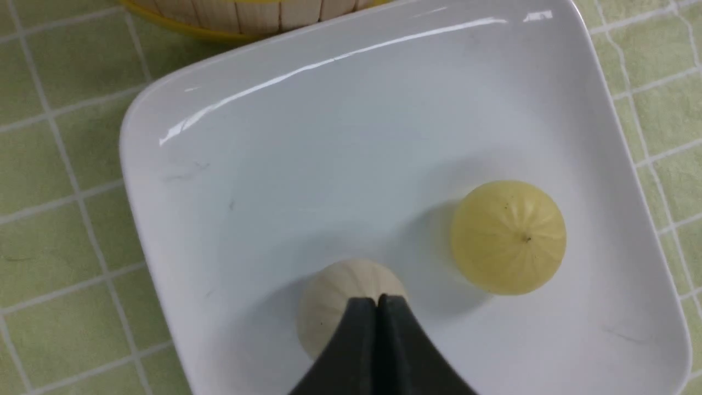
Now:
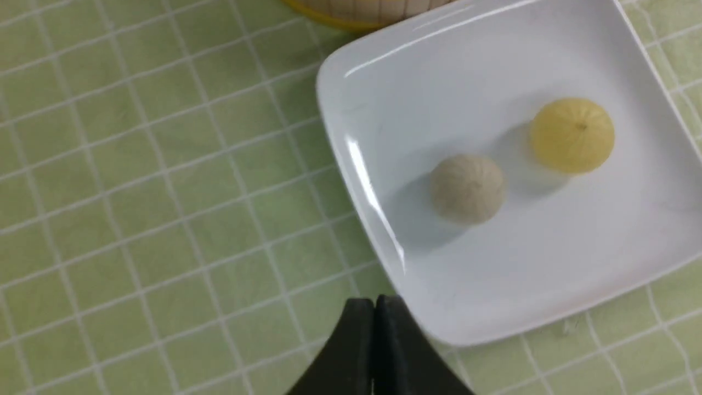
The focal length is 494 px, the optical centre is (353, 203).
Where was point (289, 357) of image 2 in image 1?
out of view
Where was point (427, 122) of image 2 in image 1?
[304, 203]
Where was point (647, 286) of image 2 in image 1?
out of view
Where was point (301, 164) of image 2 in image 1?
[99, 260]
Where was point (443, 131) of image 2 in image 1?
[327, 218]
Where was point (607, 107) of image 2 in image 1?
[556, 194]
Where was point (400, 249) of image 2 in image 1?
out of view
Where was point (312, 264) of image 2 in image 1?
out of view
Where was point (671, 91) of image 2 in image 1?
[638, 165]
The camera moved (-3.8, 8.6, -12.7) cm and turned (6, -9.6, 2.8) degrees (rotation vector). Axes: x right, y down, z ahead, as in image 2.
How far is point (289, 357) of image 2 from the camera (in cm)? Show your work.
Same point in image 1: out of view, so can't triangulate
Estimated depth ≈ 35.2 cm
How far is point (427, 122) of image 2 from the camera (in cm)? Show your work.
Same point in image 1: (304, 203)
Lens distortion: small
Without the rotation = (304, 203) rotated by (-6, 9.6, -2.8) degrees = (388, 255)
Shift in y = 255 - 122 = 133 px
Pixels from centre = 255 - 203 = 52 px
Depth = (focal length · move down - pixels from centre · move ahead) / shift = (494 · 8.6 - 52 · (-12.7)) / 133 = (4248.4 - (-660.4)) / 133 = 4908.8 / 133 = 36.9 cm
